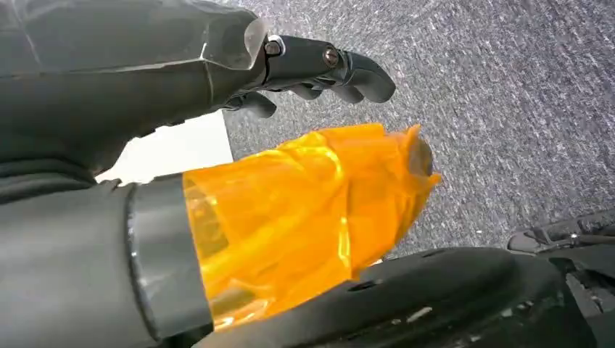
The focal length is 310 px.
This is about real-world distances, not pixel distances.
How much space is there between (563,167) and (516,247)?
0.134m

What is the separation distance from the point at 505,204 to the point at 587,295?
0.930 feet

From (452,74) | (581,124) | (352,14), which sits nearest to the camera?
(581,124)

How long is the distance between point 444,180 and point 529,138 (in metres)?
0.146

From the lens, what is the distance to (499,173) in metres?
0.498

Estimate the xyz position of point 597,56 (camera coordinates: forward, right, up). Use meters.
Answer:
(0.408, 0.377, 0.159)

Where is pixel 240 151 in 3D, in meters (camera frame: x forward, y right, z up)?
(1.081, -0.252, 0.083)

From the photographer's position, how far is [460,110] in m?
0.538

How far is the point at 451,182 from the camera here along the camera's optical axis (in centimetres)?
55.5

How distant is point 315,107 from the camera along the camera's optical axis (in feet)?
2.634

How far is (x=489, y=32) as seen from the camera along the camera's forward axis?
1.636 feet

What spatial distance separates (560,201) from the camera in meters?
0.441

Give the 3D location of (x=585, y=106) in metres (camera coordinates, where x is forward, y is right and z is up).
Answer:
(0.418, 0.371, 0.094)

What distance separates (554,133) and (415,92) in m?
0.239

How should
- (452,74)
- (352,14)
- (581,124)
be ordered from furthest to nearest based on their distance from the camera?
1. (352,14)
2. (452,74)
3. (581,124)

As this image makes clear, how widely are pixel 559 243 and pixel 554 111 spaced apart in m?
0.187

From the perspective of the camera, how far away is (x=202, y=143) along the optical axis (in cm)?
103.1

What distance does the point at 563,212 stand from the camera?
440mm

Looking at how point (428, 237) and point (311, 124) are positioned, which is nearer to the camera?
point (428, 237)

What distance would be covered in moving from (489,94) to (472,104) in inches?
1.18

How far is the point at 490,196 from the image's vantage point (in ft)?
1.670

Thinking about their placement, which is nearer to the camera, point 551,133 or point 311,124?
point 551,133

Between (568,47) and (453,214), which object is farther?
(453,214)
